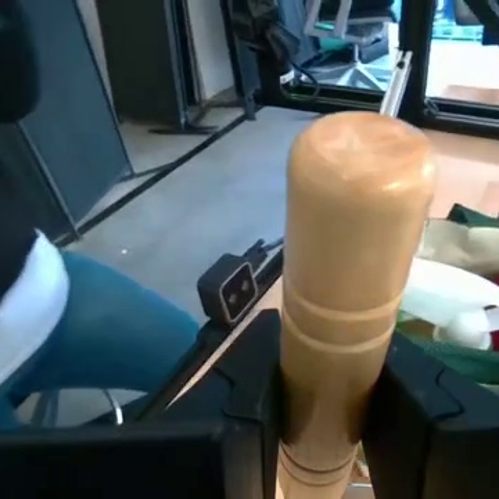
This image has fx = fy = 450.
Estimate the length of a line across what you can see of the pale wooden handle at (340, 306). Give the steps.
Actual span ~ 1.8 cm
Opposite edges: (282, 303), (398, 309)
Span in pixels = sqrt((398 - 282)**2 + (309 - 303)**2) = 116 px
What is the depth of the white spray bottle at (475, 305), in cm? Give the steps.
Actual span ~ 3.4 cm
Opposite edges: (463, 345), (485, 278)
Span in pixels = sqrt((485 - 463)**2 + (345 - 278)**2) = 71 px
Depth = focal length * actual span / span in pixels = 450 * 3.4 / 71 = 21.5 cm
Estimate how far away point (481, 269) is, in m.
0.257
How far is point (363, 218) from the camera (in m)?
0.055
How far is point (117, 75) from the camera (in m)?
2.692
